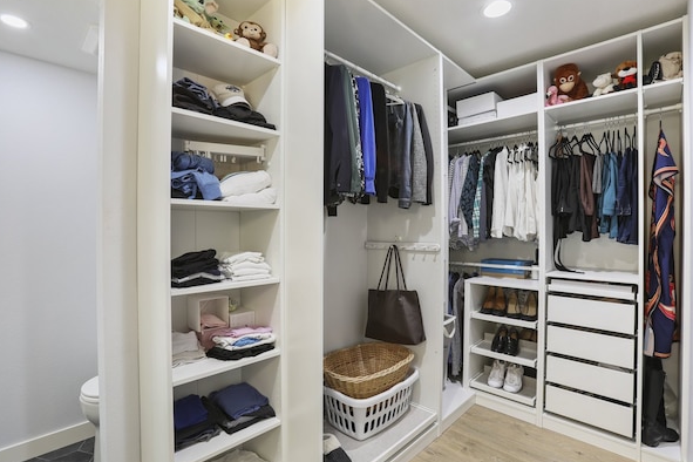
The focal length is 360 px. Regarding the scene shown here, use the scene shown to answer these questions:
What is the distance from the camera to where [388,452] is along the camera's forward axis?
187cm

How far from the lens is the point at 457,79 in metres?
2.64

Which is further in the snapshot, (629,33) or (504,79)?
(504,79)

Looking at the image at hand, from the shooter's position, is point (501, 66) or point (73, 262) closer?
point (73, 262)

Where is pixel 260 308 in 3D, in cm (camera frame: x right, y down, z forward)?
(-41, 37, 170)

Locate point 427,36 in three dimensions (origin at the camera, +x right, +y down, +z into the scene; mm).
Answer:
(504, -1212, 2270)

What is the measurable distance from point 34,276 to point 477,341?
299cm

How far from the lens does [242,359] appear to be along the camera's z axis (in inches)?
57.8

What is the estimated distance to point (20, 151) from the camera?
198 cm

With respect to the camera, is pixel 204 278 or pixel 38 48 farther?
pixel 38 48

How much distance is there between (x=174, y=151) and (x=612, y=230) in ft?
8.57

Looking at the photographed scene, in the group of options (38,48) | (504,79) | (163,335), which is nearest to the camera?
(163,335)

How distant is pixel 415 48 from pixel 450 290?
178cm

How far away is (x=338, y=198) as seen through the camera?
178 cm

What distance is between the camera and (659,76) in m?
2.11

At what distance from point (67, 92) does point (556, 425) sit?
367 centimetres

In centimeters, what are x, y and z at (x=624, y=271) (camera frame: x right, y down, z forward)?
(191, 28, 252)

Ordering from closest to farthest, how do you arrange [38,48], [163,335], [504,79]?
[163,335]
[38,48]
[504,79]

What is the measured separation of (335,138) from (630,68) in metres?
1.87

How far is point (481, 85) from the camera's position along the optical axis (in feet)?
9.11

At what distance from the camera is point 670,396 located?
2309 mm

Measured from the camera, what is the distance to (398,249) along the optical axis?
245 cm

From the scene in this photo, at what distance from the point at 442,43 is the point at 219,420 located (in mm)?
2476
